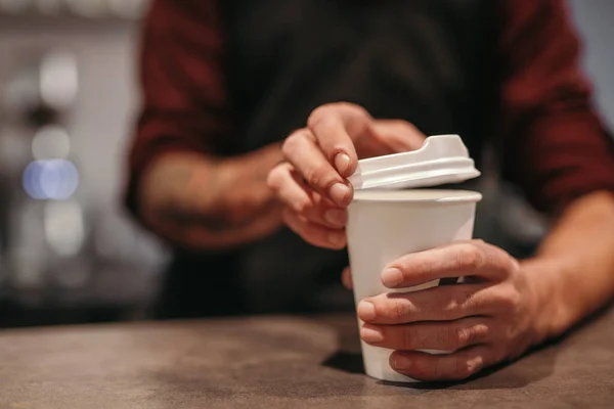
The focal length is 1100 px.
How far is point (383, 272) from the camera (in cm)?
71.2
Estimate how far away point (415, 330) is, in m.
0.721
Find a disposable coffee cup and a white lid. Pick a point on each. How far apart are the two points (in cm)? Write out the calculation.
Disposable coffee cup: at (406, 221), depth: about 71.0 cm
White lid: at (418, 166), depth: about 71.9 cm
Gap in the image plane: about 3.7 cm
Depth gap = 71.9 - 71.0 = 0.9 cm
Distance = sqrt(gap in the image plane^2 + depth gap^2) = sqrt(3.7^2 + 0.9^2) = 3.8 cm
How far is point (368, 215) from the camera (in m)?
0.724
